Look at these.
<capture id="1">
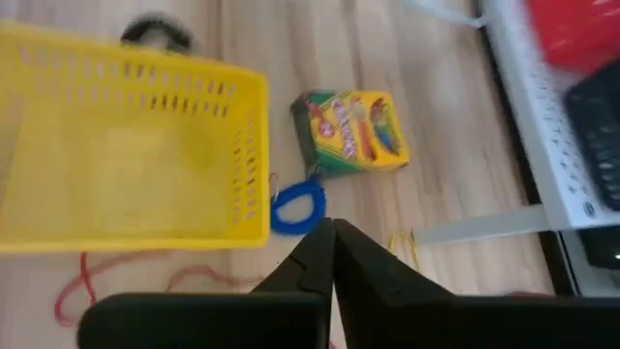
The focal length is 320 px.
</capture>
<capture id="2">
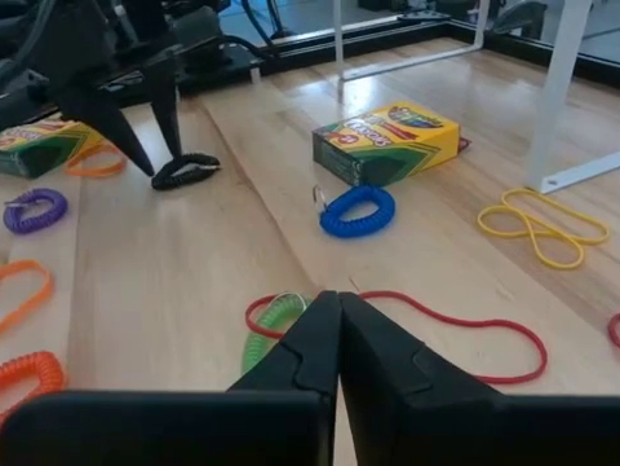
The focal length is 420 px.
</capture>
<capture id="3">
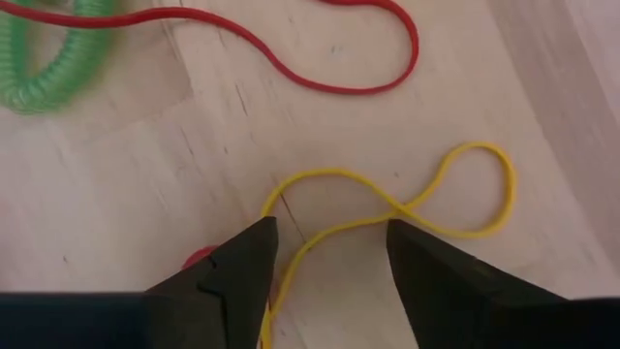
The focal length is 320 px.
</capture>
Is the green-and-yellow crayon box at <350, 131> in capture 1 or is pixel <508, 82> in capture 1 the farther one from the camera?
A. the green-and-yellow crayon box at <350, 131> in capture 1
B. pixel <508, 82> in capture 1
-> A.
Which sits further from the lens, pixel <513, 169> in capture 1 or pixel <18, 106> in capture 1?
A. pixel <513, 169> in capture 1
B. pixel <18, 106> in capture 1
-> A.
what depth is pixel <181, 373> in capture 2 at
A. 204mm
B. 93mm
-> A.
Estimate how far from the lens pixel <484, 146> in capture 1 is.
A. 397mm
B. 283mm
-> A.
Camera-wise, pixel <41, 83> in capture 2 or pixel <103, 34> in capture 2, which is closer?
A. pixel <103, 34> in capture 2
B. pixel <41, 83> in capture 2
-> A.
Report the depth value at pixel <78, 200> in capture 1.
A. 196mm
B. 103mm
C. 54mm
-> A.
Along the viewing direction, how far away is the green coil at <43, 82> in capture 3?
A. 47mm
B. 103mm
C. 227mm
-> B.
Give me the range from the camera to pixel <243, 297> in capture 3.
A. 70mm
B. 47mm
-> A.
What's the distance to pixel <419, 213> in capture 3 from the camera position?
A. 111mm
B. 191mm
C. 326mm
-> A.
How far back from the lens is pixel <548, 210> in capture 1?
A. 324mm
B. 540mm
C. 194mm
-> C.
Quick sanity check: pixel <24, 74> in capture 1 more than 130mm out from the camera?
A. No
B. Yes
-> B.
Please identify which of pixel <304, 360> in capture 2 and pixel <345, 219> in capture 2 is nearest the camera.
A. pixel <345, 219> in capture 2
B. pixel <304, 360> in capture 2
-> B.
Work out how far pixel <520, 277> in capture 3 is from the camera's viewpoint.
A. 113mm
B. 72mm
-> A.
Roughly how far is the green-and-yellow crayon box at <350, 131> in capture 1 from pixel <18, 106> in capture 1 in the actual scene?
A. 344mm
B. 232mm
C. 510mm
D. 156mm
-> B.
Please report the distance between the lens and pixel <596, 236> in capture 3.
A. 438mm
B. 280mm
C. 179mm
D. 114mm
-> D.
